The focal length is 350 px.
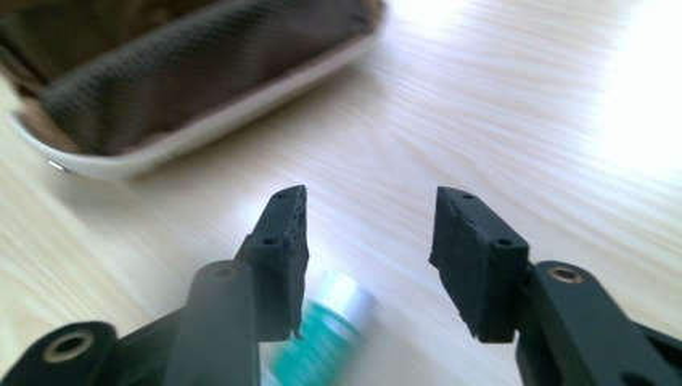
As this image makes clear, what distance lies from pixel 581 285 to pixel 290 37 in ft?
0.60

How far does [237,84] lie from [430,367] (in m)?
0.17

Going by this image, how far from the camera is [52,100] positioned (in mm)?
161

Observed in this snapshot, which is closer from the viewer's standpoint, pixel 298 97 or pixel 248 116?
pixel 248 116

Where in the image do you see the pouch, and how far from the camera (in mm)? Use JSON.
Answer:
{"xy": [184, 73], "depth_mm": 176}

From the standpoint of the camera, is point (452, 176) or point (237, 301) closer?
point (237, 301)

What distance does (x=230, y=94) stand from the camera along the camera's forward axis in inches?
7.44

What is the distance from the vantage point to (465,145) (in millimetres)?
201

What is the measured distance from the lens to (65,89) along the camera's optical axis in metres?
0.16

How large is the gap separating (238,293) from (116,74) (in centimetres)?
15.3

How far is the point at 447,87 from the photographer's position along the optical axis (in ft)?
0.76

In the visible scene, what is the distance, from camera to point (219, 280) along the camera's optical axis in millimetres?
67

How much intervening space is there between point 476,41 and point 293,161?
169mm

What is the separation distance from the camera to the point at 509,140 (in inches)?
7.93

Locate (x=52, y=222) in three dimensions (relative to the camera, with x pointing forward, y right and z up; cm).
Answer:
(18.7, -15.5, -1.6)

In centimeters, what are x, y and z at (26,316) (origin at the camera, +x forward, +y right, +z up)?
(15.7, -14.2, -5.6)

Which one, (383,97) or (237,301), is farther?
(383,97)

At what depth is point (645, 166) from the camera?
186 mm
